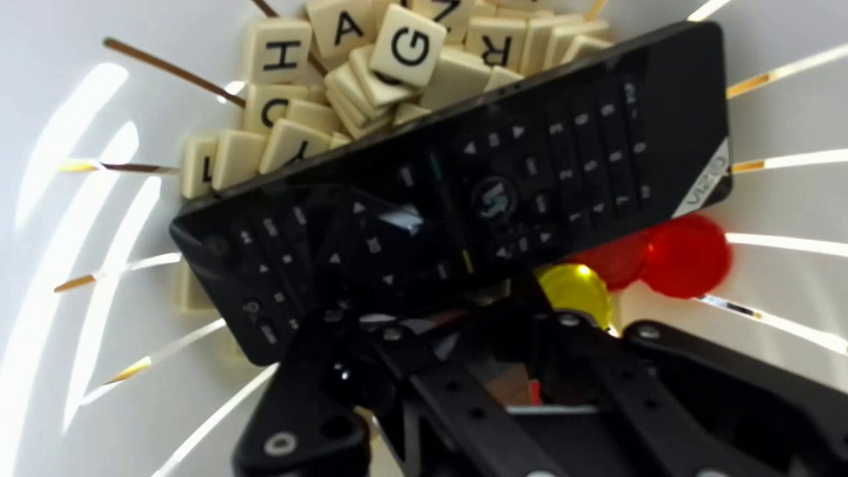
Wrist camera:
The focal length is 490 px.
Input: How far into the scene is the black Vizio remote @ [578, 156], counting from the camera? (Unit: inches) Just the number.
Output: 5
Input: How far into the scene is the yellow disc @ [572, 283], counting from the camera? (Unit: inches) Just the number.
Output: 6
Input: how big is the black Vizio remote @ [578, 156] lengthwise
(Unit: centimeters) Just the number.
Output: 16
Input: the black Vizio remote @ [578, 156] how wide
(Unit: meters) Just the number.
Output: 0.05
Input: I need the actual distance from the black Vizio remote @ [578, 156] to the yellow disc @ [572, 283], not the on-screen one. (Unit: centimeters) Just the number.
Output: 5
